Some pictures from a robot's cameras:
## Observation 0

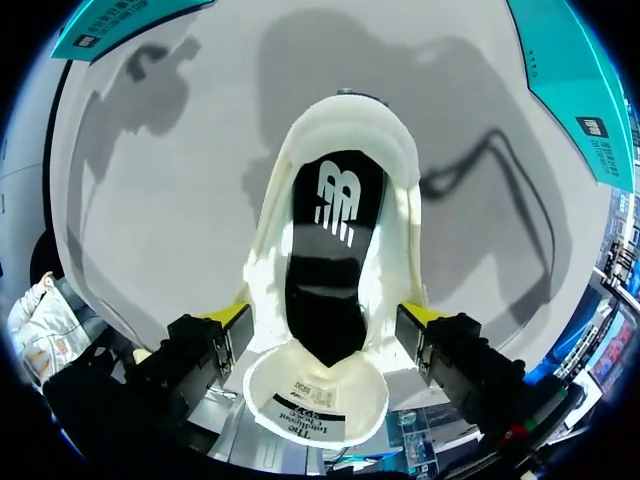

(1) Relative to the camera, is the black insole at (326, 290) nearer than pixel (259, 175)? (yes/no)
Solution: yes
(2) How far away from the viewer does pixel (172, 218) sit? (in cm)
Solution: roughly 19.3 cm
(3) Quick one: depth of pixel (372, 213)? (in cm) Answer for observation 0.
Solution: roughly 14.1 cm
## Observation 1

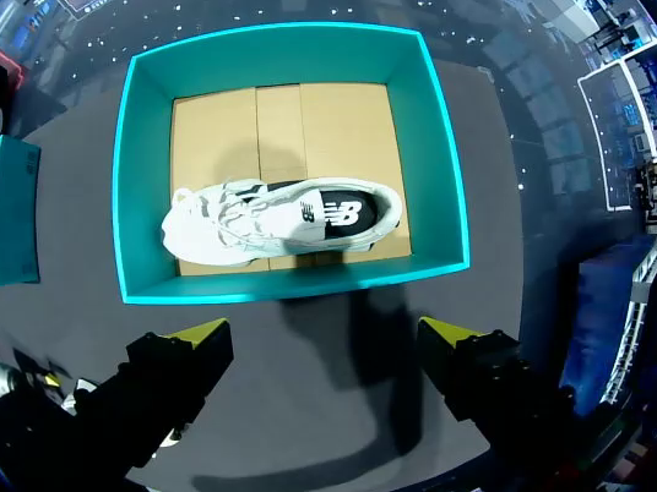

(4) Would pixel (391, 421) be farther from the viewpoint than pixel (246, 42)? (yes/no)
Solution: yes
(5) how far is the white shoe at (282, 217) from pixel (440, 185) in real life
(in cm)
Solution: roughly 18.3 cm
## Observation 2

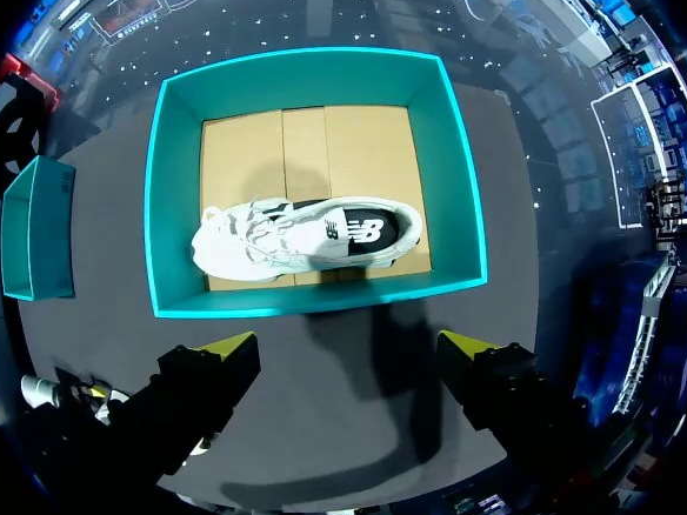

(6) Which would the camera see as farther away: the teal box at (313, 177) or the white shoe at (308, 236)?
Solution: the teal box
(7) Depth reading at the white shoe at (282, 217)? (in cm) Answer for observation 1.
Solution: roughly 26.5 cm
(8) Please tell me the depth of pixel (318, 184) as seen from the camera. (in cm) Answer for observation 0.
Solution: roughly 13.7 cm
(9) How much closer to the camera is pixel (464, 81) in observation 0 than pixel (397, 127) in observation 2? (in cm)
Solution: 22.7 cm
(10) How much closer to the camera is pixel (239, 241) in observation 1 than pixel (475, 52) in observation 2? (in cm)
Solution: 12.7 cm
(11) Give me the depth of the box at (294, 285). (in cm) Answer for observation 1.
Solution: roughly 24.5 cm
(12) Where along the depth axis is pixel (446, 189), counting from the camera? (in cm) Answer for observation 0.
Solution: roughly 17.6 cm
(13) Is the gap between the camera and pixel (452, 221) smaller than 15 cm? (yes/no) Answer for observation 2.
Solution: no
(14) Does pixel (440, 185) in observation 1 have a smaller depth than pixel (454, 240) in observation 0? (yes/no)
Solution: no
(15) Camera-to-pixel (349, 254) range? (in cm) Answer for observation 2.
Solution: roughly 31.9 cm
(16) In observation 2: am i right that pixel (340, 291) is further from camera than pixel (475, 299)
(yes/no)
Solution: no
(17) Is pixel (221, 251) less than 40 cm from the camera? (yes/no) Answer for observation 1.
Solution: yes
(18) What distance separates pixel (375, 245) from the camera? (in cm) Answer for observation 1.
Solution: roughly 37.6 cm
